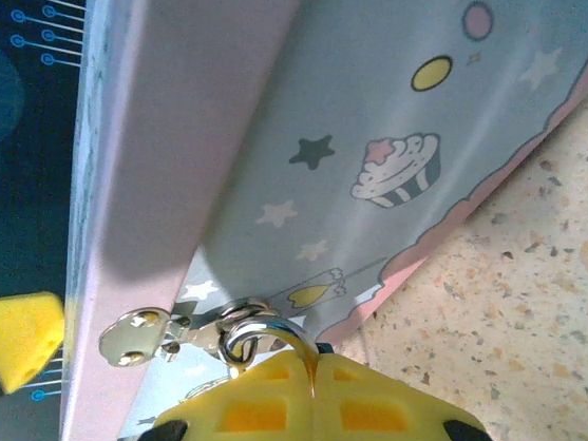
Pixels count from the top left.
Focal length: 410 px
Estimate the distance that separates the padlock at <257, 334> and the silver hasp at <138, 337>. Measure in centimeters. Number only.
2.5
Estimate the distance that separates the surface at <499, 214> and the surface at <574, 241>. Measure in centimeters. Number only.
1.7
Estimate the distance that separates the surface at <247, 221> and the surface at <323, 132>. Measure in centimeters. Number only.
2.0
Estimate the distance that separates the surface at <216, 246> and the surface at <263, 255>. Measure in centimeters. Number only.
1.1
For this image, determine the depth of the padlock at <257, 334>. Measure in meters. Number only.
0.091
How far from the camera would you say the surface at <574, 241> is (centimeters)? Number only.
7.7
